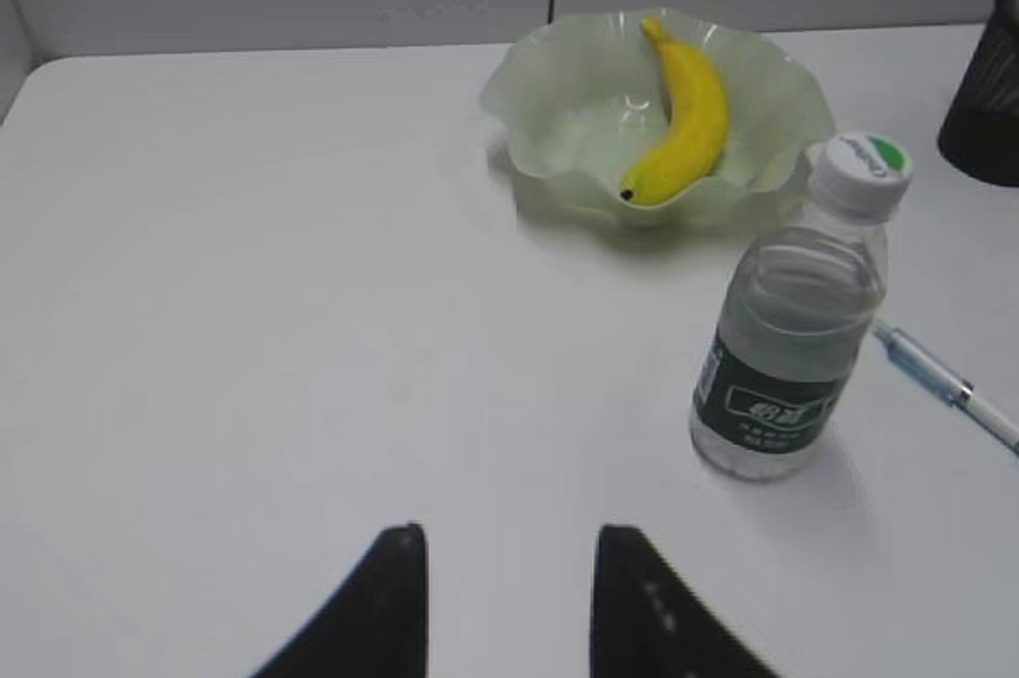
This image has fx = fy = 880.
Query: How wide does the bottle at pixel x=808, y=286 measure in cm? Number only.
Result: 5.4
